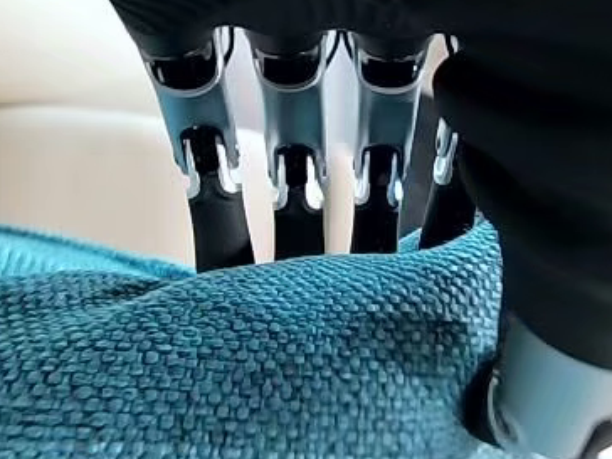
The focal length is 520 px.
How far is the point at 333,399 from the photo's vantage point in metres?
0.085

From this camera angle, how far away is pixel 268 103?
153mm

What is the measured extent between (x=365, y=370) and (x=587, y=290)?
0.041 meters

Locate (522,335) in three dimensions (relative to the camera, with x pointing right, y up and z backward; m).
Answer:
(0.030, -0.015, -0.069)

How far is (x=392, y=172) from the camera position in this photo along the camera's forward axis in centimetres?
16.0

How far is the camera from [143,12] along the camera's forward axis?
9.0 centimetres

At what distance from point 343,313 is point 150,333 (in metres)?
0.032

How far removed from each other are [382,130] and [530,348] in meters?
0.097

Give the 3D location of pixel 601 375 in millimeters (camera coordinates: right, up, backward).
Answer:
(38, -19, -64)

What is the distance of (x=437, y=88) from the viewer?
62 mm

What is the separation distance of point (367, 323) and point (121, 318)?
41 millimetres

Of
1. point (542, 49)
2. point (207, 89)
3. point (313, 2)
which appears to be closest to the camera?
point (542, 49)

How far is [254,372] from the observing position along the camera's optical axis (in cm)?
8.6

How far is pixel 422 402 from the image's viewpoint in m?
0.085

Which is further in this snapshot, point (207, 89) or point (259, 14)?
point (207, 89)

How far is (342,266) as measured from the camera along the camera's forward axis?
0.097m

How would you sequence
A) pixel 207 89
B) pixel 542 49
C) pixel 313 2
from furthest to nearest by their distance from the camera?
1. pixel 207 89
2. pixel 313 2
3. pixel 542 49

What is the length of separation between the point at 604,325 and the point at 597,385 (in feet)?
0.039

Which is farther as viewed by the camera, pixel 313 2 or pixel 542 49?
pixel 313 2

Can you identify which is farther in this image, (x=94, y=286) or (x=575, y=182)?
(x=94, y=286)

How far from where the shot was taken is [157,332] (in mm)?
89

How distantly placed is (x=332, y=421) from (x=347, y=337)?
0.046 ft

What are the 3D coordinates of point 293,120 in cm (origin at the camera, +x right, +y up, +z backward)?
(-0.3, 3.1, -15.2)
